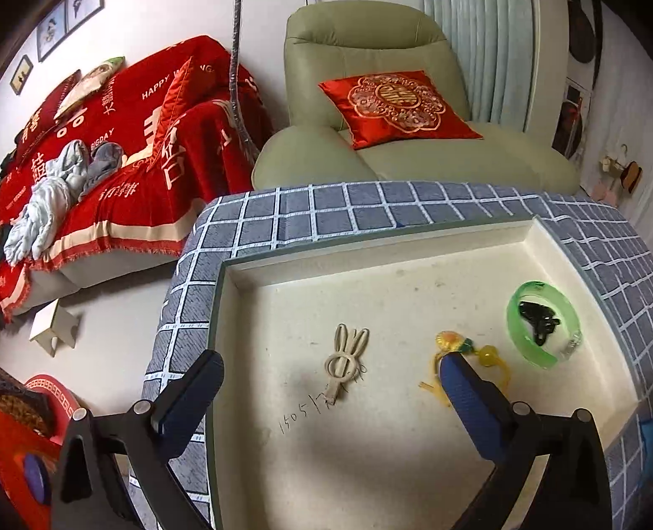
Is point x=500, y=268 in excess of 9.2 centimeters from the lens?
Yes.

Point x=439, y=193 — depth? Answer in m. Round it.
The depth is 0.28 meters.

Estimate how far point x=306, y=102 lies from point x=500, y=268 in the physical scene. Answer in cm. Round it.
Just about 91 centimeters.

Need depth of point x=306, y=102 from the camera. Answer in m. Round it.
I'd say 0.82 meters.

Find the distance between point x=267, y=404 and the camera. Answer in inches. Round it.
Its depth is about 5 inches.

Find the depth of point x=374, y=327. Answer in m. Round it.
It's about 0.17 meters away.

